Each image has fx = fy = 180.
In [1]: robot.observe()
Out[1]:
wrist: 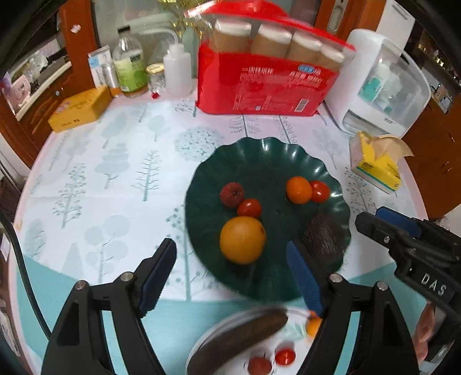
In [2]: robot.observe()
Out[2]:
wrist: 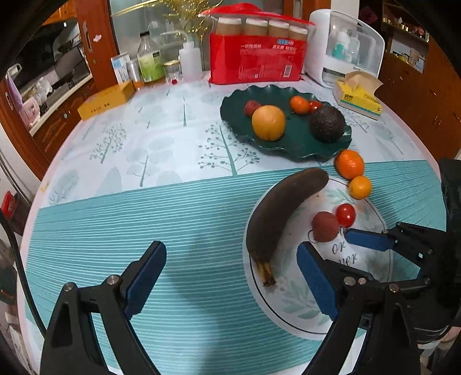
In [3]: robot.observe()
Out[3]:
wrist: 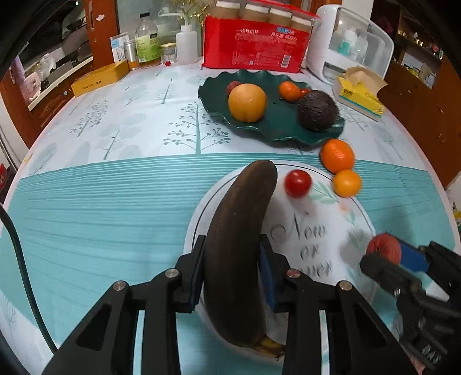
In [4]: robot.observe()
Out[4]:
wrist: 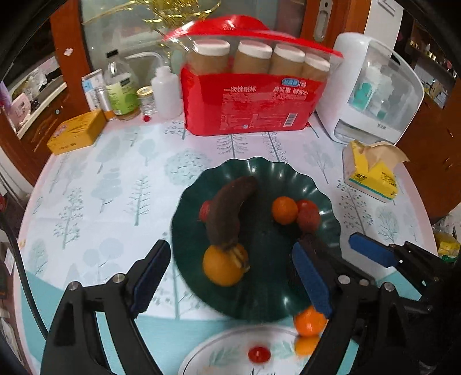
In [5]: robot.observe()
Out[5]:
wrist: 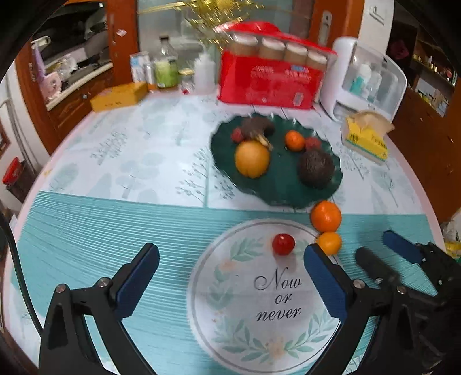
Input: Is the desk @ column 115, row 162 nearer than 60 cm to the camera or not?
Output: yes
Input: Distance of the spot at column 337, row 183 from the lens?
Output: 25.4 cm
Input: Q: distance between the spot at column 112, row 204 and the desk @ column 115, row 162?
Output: 10.1 cm
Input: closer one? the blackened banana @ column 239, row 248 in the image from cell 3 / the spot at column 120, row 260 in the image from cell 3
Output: the blackened banana @ column 239, row 248 in the image from cell 3
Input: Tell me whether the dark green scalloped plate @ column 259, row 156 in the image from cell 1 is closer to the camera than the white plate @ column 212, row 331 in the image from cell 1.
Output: no
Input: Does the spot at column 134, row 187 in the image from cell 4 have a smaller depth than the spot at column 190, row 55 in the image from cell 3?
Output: yes
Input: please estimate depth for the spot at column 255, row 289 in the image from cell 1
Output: 18.0 cm
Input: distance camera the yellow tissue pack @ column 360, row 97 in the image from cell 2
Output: 31.0 cm
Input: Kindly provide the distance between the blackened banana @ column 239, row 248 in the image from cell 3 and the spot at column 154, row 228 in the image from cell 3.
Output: 8.6 cm
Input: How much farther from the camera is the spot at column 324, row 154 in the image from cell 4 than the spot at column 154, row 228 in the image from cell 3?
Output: 20.1 cm
